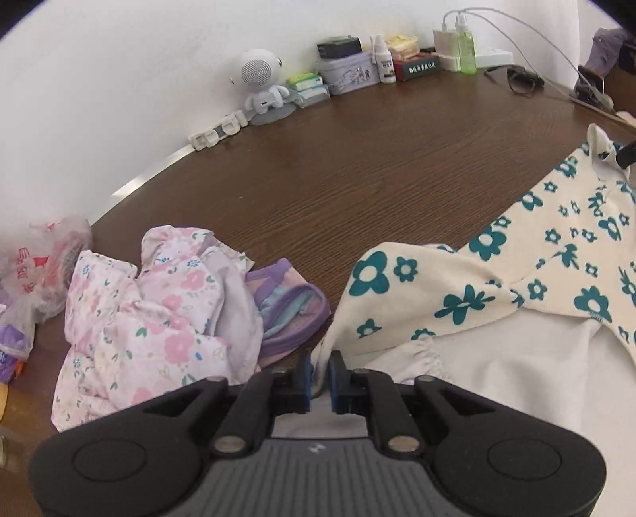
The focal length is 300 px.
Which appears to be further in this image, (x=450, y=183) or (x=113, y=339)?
(x=450, y=183)

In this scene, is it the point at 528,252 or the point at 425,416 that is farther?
the point at 528,252

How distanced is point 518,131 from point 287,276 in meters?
0.331

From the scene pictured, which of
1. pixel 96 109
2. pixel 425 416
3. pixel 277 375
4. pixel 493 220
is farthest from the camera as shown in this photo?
pixel 96 109

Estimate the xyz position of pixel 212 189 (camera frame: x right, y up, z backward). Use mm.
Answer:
(-134, 126, -346)

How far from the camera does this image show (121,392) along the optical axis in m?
0.126

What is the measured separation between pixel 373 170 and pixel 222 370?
23.3 cm

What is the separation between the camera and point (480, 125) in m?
0.285

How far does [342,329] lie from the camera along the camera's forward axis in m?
0.150

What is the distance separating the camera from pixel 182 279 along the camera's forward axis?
0.191 meters

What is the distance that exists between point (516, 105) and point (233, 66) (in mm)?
442

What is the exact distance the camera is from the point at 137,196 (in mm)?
431

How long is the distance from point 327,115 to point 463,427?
1.433 ft

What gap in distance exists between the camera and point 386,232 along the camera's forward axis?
8.89 inches

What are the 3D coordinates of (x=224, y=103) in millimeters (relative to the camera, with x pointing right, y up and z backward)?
(-167, 329, -434)

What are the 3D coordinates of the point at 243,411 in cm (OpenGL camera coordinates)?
(-2.0, -3.3, -7.4)

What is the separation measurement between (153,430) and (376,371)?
0.256 ft

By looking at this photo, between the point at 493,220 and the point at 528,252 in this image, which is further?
the point at 493,220

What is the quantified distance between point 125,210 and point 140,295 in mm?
343

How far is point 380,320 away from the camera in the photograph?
0.502 ft

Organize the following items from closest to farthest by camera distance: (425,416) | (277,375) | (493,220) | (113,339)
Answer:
(425,416), (277,375), (113,339), (493,220)

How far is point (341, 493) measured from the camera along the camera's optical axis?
45 millimetres

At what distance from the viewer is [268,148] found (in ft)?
1.207
